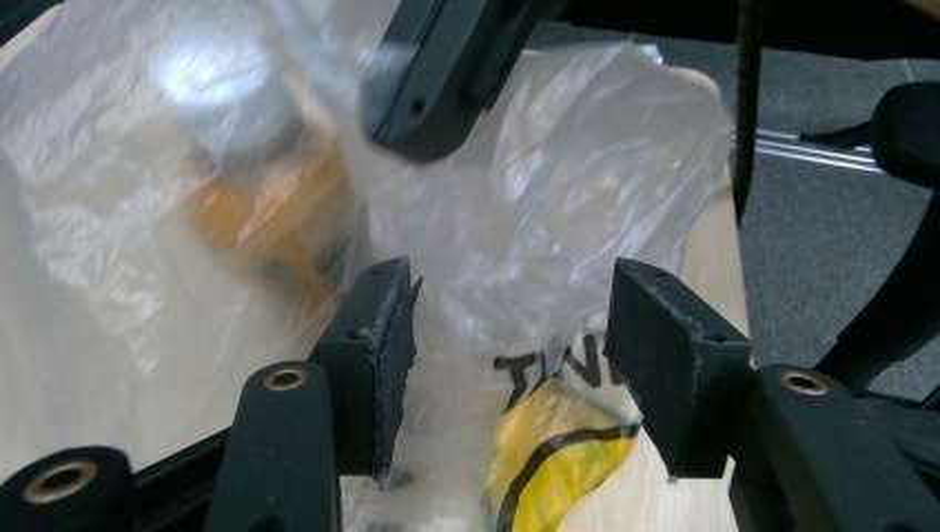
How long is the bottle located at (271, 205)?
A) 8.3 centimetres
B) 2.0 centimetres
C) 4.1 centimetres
A
